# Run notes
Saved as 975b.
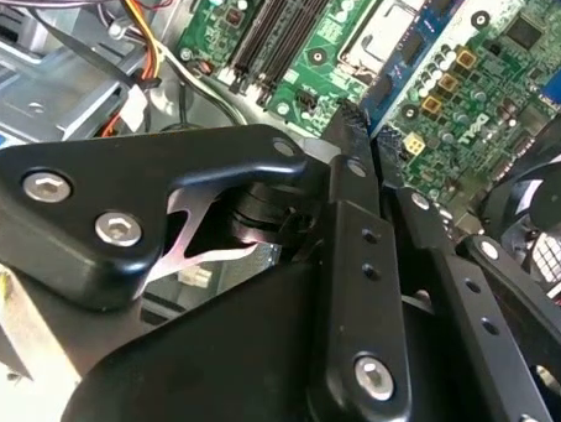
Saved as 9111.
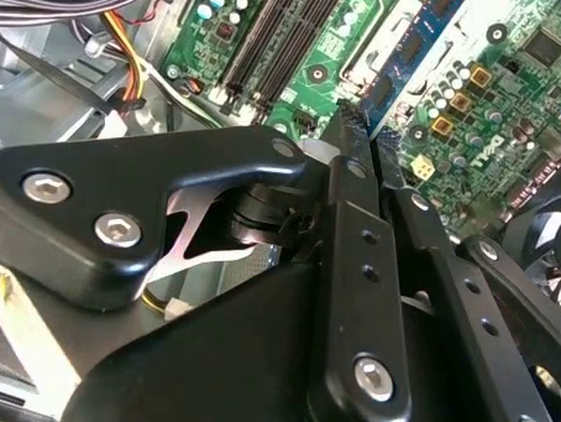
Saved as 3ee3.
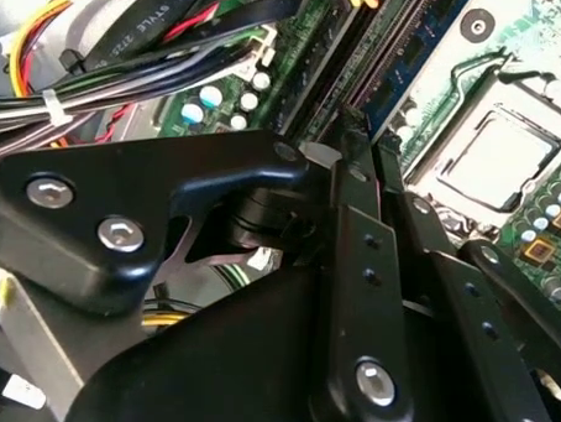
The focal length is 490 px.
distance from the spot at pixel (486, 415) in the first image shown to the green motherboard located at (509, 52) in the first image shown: 11.6 in
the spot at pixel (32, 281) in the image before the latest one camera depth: 2.9 in
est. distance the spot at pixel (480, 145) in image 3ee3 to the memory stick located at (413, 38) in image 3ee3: 1.9 in
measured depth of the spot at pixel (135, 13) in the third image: 4.3 in
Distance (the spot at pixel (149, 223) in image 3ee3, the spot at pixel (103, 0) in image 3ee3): 5.3 in
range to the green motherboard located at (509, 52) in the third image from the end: 11.8 in
